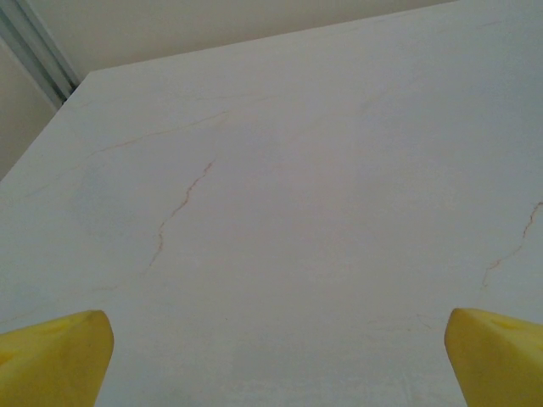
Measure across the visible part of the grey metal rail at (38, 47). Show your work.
Real size: about 4.6 cm
Edge pixels: (20, 60), (52, 39)
Apparent size = sqrt((52 - 20)^2 + (60 - 39)^2) = 38 px
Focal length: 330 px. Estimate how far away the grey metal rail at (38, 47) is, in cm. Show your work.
Depth = focal length * real size / apparent size = 330 * 4.6 / 38 = 39.9 cm
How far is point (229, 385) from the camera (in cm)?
14.7
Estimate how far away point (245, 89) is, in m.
0.324
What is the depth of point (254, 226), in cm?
20.6
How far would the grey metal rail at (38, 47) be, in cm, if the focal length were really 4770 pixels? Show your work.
Depth = focal length * real size / apparent size = 4770 * 4.6 / 38 = 577.4 cm
